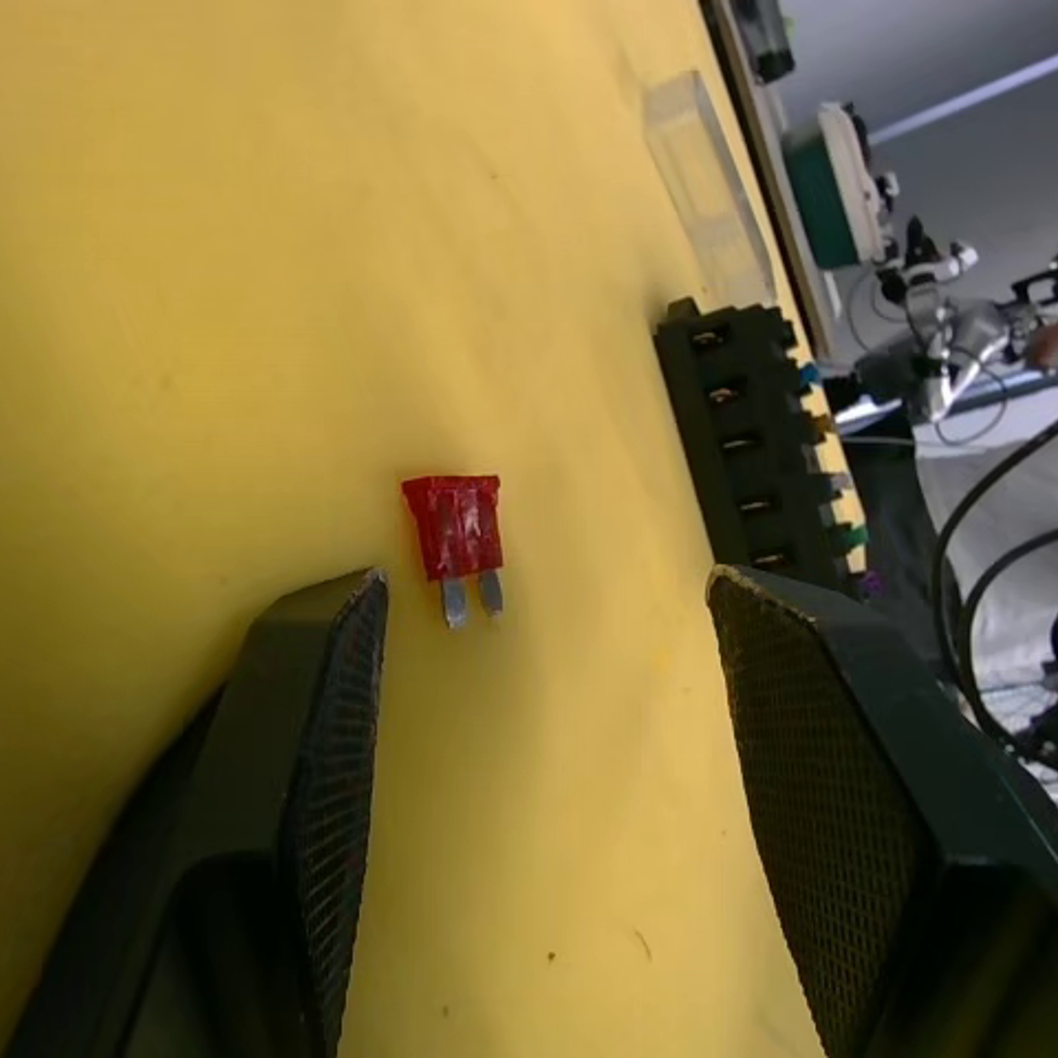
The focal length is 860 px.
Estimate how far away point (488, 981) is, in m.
0.097
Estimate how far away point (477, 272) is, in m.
0.150
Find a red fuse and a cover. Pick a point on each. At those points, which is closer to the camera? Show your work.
Red fuse: pixel (450, 523), depth ≈ 11.5 cm
Cover: pixel (704, 155), depth ≈ 31.4 cm
Comparison: 11.5 < 31.4
Closer to the camera: red fuse
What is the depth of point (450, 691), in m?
0.109
